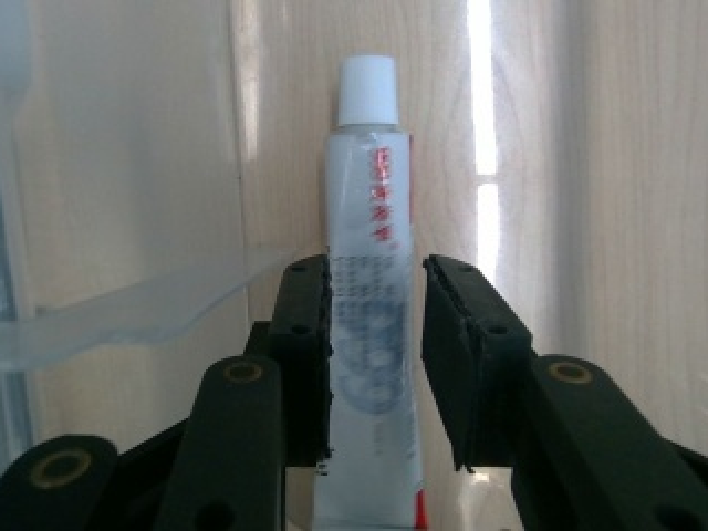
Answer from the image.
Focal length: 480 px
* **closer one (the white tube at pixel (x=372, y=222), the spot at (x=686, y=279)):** white tube at pixel (x=372, y=222)
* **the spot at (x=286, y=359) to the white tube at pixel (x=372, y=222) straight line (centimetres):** 3
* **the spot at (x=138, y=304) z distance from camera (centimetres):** 14
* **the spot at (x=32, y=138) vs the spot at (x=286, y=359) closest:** spot at (x=286, y=359)
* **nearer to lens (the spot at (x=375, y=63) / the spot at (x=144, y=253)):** spot at (x=375, y=63)
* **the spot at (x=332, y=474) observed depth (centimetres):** 9
